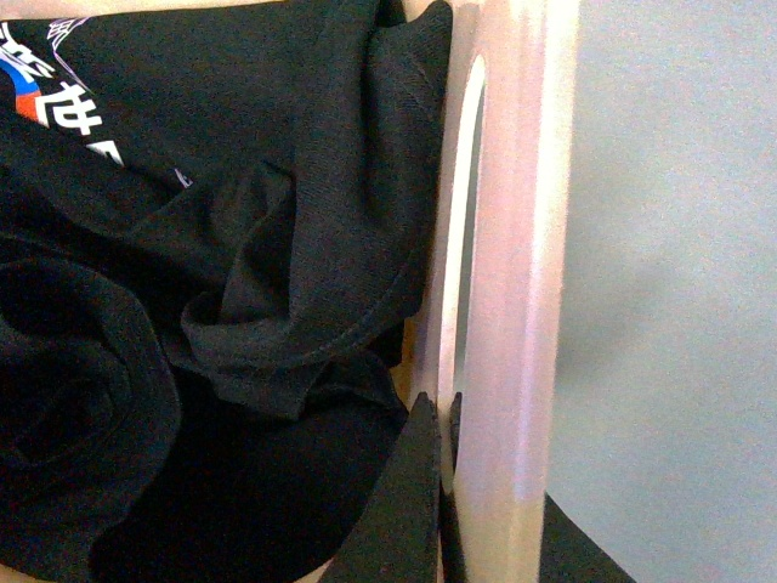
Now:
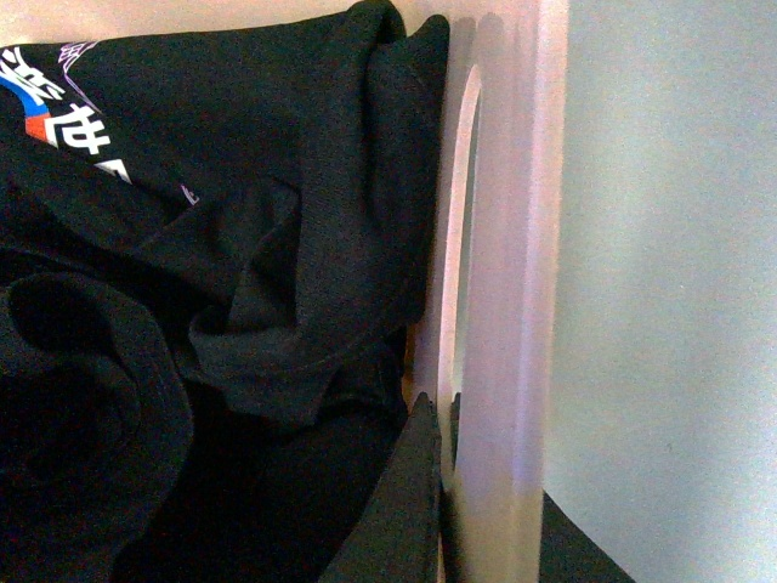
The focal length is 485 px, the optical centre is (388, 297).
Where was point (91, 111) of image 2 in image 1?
[82, 90]
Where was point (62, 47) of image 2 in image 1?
[51, 24]
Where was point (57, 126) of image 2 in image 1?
[48, 105]
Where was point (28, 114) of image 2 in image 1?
[18, 92]
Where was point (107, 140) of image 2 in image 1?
[98, 120]
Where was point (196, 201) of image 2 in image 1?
[189, 184]
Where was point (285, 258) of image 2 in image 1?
[279, 246]
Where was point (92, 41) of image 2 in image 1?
[81, 18]
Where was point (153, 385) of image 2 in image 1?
[143, 372]
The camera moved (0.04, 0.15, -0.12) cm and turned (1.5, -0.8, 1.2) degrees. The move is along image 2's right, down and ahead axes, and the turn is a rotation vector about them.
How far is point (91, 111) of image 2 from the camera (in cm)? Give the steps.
Same point in image 1: (82, 90)
Lens distortion: small
Corrected for the turn = (82, 90) rotated by (-1.5, 0.8, -1.2) degrees = (90, 113)
Parallax in y = 113 - 111 = 2 px, too small to triangulate
Estimated depth ≈ 25.0 cm
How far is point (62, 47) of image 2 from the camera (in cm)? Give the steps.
Same point in image 1: (51, 24)
Lens distortion: small
Corrected for the turn = (51, 24) rotated by (-1.5, 0.8, -1.2) degrees = (60, 50)
Parallax in y = 50 - 47 = 3 px, too small to triangulate
Estimated depth ≈ 22.1 cm
